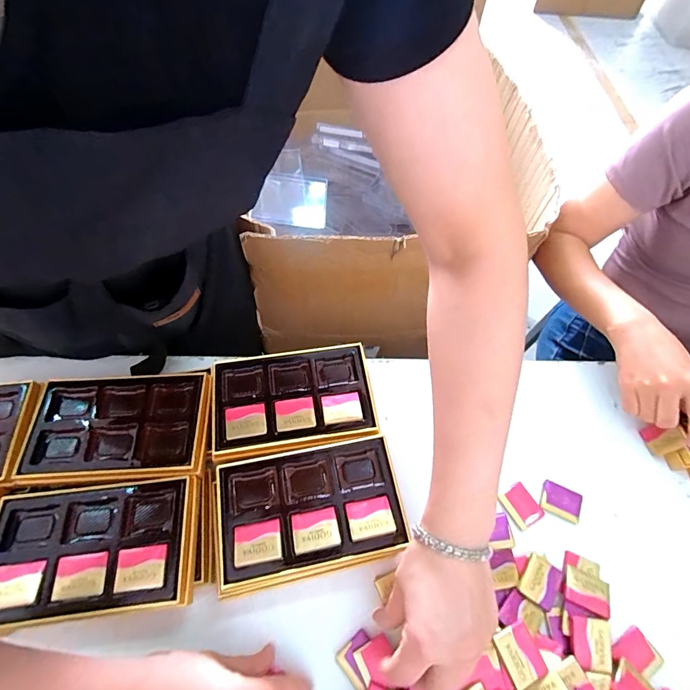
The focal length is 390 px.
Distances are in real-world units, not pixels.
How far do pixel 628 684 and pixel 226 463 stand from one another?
399 millimetres

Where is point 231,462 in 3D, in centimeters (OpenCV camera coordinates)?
(-10.8, 11.3, 37.4)

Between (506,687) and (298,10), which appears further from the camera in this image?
(506,687)

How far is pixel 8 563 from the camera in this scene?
325 millimetres

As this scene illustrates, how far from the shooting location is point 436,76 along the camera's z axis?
0.18 meters

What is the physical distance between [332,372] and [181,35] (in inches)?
12.61

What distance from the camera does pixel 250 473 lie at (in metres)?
0.37

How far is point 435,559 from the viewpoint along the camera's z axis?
0.28m

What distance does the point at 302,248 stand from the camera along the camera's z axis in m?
0.50

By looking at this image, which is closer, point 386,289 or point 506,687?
point 506,687

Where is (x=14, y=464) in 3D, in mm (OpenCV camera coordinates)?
(-311, 112, 369)

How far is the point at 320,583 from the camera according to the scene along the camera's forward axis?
378 mm

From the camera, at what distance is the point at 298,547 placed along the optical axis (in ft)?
1.09

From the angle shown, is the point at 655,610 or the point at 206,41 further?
the point at 655,610

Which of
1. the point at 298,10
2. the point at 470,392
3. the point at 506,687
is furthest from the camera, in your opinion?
the point at 506,687

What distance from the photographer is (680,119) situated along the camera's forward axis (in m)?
0.45

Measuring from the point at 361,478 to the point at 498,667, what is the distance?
186 millimetres

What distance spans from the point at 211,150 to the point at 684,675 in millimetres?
556

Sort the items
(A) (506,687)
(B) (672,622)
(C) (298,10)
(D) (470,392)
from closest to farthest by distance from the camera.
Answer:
(C) (298,10) → (D) (470,392) → (A) (506,687) → (B) (672,622)

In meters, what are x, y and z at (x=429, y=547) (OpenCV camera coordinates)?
(0.062, 0.147, 0.285)

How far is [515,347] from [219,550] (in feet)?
1.05

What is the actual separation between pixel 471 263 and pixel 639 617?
0.38m

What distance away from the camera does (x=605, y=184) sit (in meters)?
0.52
